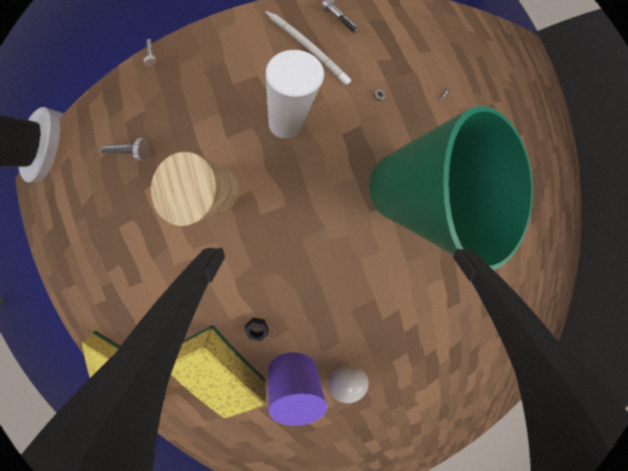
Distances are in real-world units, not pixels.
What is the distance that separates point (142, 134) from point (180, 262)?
121mm

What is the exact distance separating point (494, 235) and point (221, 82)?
23.9 centimetres

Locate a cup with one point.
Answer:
(474, 186)

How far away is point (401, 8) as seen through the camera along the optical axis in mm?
158

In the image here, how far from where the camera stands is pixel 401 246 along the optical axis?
8.17 inches

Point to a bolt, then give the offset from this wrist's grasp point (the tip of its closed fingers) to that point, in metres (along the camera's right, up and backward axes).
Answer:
(138, 149), offset (-0.153, 0.076, -0.046)

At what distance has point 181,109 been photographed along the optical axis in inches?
5.94

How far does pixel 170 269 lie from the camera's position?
174mm

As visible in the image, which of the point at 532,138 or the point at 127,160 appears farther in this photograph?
the point at 532,138

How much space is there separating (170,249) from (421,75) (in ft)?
0.98

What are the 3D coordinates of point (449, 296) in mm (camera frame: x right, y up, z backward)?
(162, -72, -233)

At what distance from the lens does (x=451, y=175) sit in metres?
0.16

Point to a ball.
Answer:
[348, 384]

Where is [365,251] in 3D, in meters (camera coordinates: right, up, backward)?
(0.046, -0.015, -0.202)

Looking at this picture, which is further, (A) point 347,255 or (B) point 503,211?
(A) point 347,255

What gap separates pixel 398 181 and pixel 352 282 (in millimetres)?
108

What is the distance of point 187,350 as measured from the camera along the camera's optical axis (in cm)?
16.2

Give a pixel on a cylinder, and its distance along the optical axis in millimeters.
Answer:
(192,188), 99 millimeters

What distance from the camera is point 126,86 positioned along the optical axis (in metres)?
0.13

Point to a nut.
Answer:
[256, 334]

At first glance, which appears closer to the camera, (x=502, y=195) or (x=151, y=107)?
(x=502, y=195)

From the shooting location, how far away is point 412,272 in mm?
215
